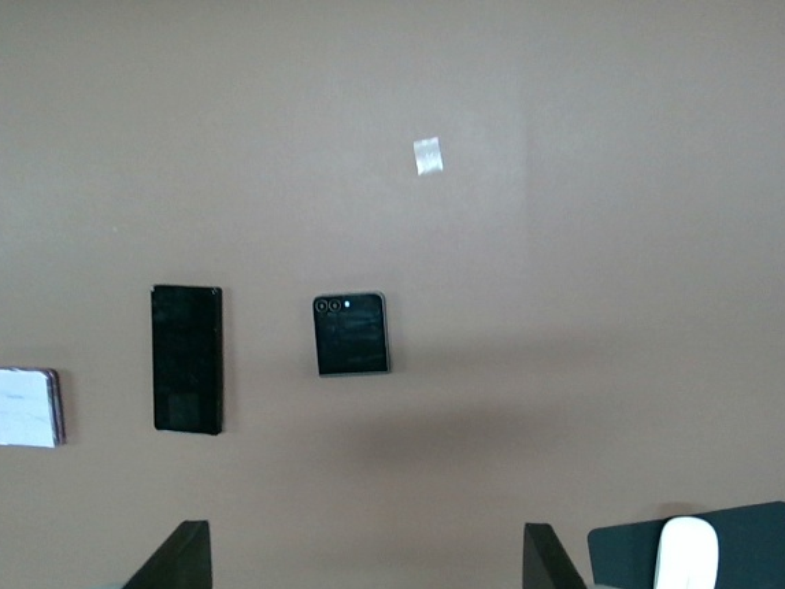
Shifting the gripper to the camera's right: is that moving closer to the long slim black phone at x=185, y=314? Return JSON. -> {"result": "no"}
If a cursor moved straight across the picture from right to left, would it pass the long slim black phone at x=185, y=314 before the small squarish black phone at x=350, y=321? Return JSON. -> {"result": "no"}
